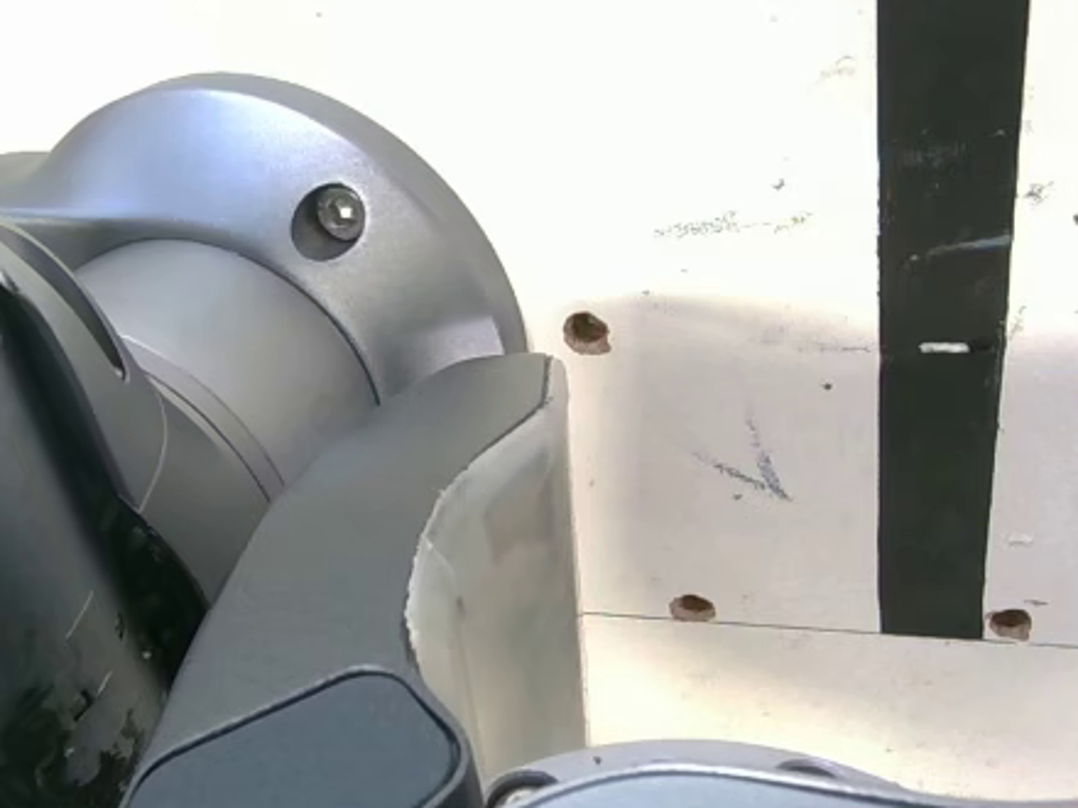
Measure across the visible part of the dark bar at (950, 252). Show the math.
Real size ≈ 2.0 cm
Endpoints: (878, 252), (1010, 252)
Size in pixels = 1010 - 878 = 132 px
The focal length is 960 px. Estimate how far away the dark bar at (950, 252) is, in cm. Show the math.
Distance from the camera = focal length * real size / size in pixels = 960 * 2.0 / 132 = 14.5 cm
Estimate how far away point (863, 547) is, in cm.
19.2
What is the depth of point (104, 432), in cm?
11.1
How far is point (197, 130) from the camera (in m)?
0.163
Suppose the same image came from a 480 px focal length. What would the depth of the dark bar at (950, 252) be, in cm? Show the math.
Distance from the camera = focal length * real size / size in pixels = 480 * 2.0 / 132 = 7.3 cm
